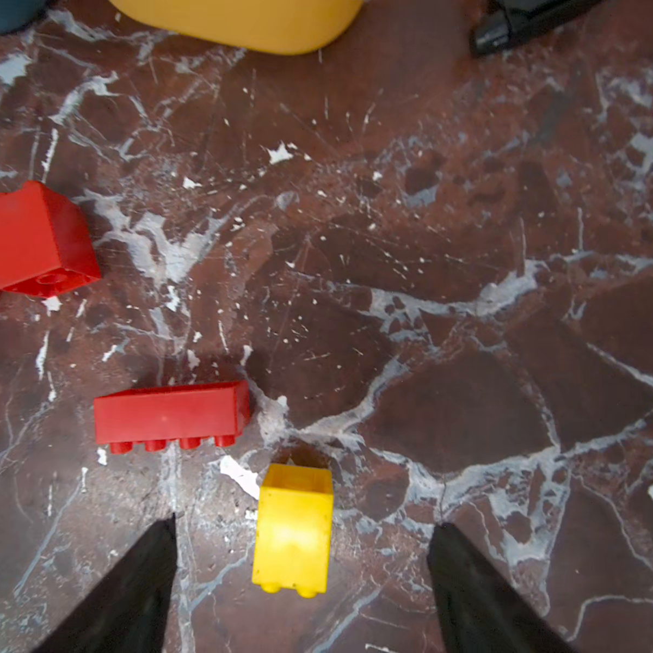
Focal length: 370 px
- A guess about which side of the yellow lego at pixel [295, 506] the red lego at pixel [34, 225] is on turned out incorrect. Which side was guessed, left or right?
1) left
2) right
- 2) right
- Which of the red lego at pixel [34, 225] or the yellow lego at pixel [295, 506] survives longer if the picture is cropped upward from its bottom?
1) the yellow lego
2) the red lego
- 2) the red lego
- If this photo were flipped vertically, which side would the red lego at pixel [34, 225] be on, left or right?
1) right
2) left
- 2) left
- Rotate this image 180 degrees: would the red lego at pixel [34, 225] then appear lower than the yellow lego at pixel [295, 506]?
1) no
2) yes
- 2) yes
